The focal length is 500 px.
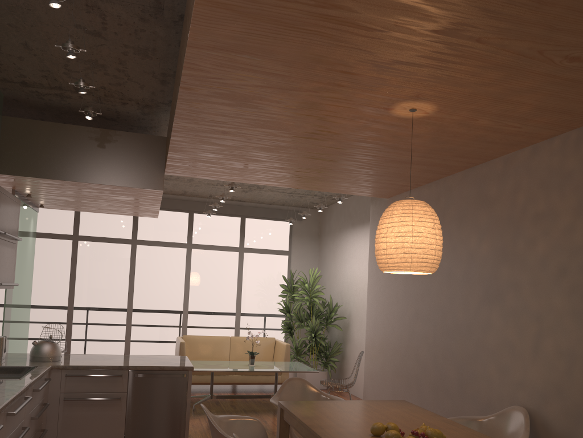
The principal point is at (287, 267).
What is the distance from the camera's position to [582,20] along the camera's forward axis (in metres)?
2.11

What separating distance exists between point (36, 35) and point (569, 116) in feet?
12.2

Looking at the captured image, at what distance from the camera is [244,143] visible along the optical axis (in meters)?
4.06

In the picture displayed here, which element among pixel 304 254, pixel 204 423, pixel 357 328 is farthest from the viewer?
pixel 304 254

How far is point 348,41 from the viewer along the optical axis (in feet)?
7.77

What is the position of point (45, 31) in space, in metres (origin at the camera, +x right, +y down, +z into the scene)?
(-1.74, -1.70, 3.62)

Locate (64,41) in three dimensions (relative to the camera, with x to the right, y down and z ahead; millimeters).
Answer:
(-1672, -1690, 3756)

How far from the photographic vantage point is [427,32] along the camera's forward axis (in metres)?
2.25

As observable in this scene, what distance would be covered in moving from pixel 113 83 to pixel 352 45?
9.39 ft

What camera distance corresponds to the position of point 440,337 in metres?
4.74

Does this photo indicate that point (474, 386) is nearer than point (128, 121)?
Yes

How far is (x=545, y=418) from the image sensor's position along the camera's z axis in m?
3.47

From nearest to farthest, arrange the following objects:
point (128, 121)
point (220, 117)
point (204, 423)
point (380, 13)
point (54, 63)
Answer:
point (380, 13)
point (220, 117)
point (54, 63)
point (128, 121)
point (204, 423)

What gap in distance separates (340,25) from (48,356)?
371 centimetres

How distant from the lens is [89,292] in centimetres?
916

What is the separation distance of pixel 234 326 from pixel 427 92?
7.52 meters

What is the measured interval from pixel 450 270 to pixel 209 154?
2.44 metres

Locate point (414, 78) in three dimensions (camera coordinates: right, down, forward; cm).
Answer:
(69, -103, 274)

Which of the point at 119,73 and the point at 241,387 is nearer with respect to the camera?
the point at 119,73

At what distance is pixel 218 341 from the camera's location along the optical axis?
8533 mm

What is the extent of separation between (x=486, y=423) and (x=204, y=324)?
666 cm

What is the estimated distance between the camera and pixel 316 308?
923 centimetres
